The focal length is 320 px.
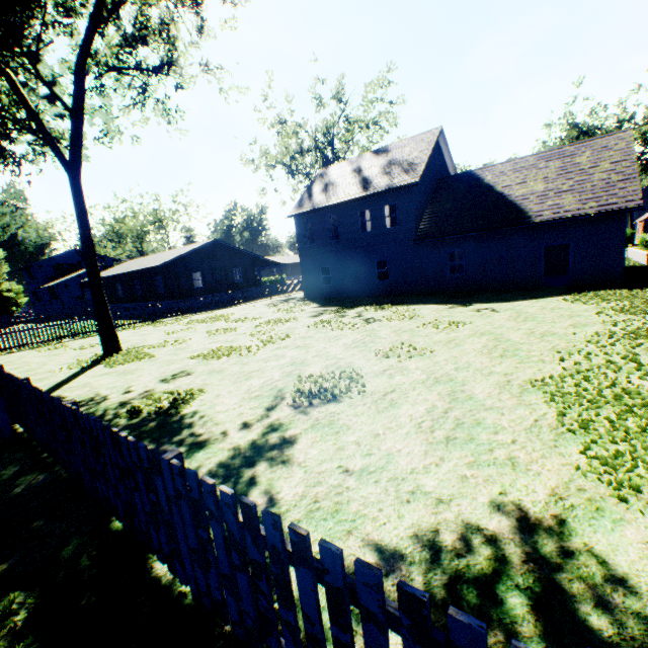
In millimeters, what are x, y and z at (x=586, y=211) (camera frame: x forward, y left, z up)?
(15602, -12652, 5436)

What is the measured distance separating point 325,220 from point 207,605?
80.7 ft

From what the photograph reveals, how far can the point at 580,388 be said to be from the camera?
215 inches

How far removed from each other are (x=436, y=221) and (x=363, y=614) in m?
22.2

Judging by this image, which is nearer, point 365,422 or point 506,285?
point 365,422

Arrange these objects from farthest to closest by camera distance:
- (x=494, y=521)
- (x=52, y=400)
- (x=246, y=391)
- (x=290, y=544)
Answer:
(x=246, y=391), (x=52, y=400), (x=494, y=521), (x=290, y=544)

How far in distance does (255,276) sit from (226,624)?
3791 cm

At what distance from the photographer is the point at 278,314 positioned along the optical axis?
19922mm

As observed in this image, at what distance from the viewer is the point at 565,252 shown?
73.8ft

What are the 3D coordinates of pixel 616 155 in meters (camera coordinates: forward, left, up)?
(16.97, -15.30, 8.83)

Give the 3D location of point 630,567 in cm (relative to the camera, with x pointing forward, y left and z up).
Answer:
(248, -234, -186)

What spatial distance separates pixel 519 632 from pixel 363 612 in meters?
1.58

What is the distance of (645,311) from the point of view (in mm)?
9805

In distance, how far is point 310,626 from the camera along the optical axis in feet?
5.52

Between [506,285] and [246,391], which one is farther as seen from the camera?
[506,285]

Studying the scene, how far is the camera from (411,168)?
70.0 ft

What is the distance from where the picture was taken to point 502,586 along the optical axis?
2455 mm

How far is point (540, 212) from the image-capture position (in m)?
17.0

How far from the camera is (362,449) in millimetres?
4488

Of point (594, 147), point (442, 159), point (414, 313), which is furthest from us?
point (442, 159)

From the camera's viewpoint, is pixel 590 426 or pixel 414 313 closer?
pixel 590 426

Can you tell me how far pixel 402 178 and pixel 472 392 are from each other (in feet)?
61.5

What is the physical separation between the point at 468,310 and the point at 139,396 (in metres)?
12.2
